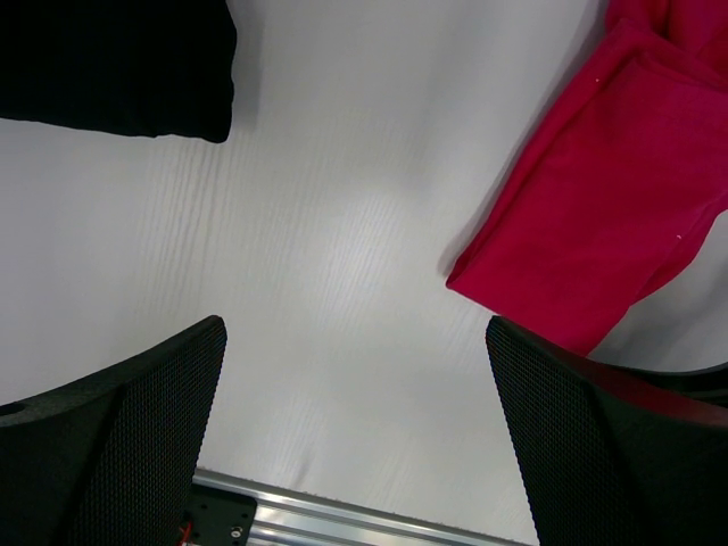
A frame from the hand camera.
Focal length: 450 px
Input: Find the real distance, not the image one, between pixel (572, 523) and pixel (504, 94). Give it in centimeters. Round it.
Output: 27cm
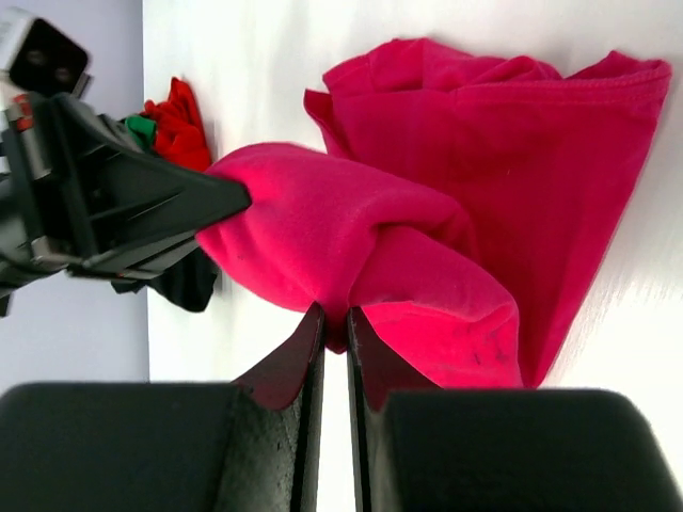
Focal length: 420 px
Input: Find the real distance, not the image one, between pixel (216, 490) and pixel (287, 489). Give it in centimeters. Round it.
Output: 4cm
